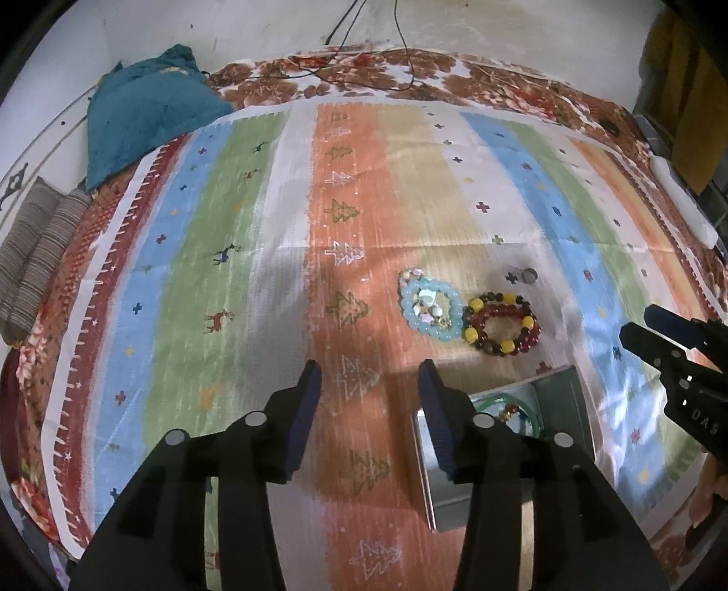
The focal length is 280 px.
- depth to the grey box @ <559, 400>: 188 millimeters
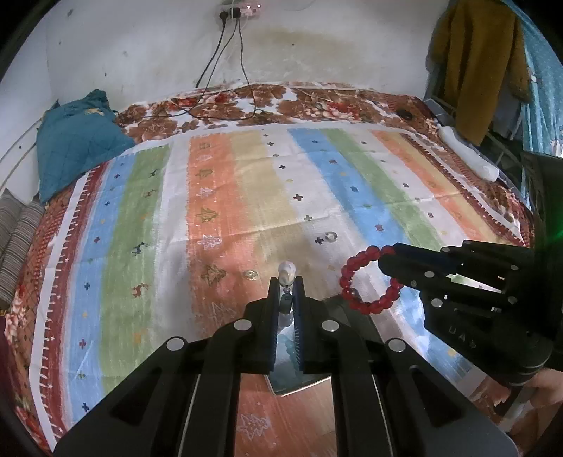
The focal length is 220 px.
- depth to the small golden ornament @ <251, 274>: 333 millimeters
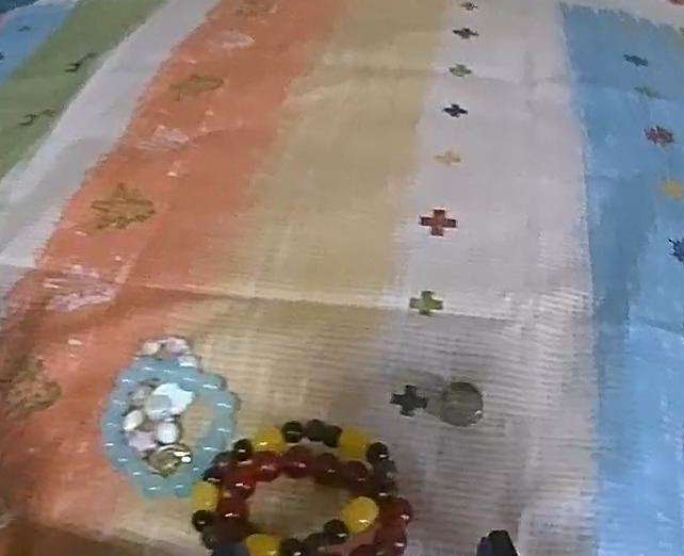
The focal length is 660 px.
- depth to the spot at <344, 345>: 311 millimeters
